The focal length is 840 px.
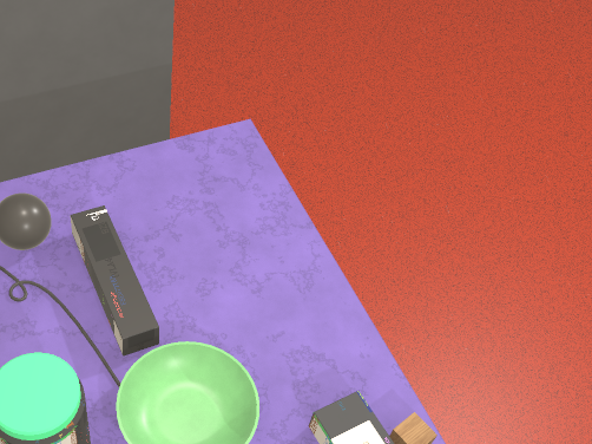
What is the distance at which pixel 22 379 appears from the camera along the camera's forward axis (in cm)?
73.5

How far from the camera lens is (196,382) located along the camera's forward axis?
903mm

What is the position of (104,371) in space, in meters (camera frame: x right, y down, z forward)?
(-0.208, 0.162, 0.899)

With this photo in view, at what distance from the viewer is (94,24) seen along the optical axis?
52.01 inches

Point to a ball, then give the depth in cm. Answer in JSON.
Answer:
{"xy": [21, 221], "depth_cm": 93.2}

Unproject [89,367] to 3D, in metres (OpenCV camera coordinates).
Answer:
(-0.224, 0.158, 0.899)

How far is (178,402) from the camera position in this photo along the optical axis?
0.886 m

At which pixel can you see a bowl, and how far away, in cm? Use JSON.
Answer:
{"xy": [188, 407], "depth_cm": 88.4}

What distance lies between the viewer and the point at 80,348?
91.1cm

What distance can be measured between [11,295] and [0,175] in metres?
0.603

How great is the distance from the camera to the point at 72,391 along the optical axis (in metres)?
0.735

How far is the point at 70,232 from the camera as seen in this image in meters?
1.006

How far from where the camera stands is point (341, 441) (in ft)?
2.801
